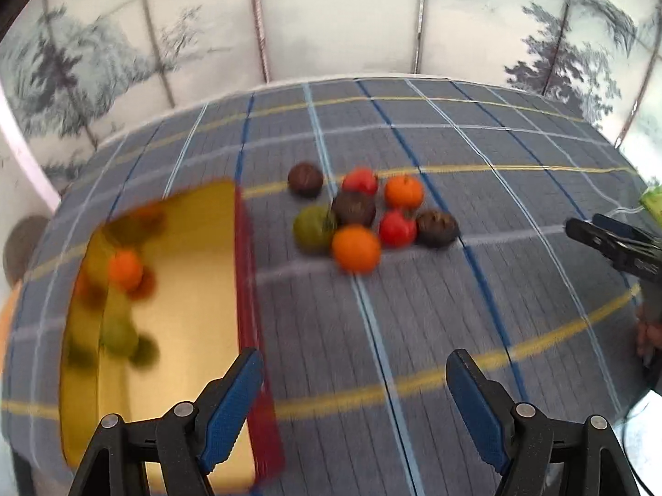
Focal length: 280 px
### How wide does the hand have to open to take the green fruit at <315, 226>?
3cm

